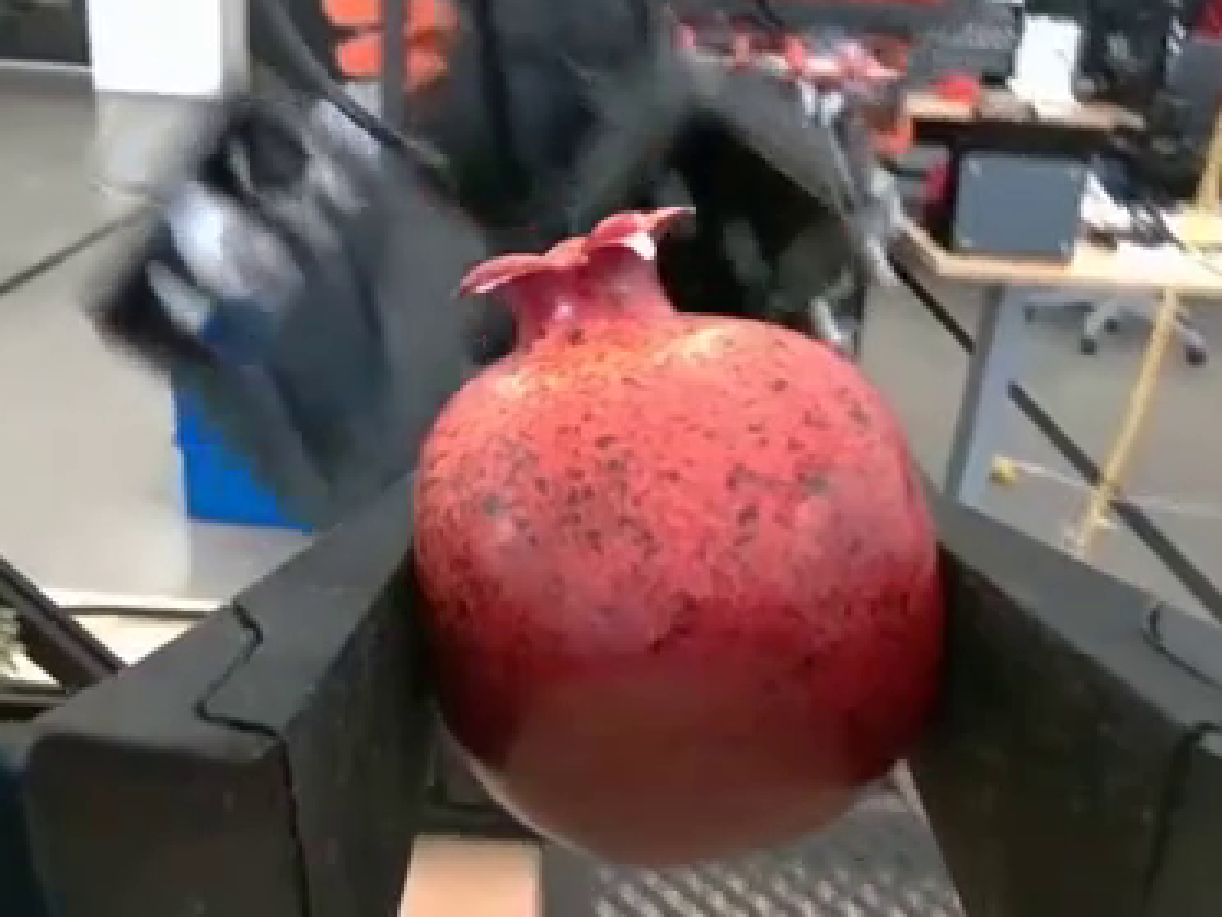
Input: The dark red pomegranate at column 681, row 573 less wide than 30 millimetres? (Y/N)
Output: N
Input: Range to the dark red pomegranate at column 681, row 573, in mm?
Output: 78
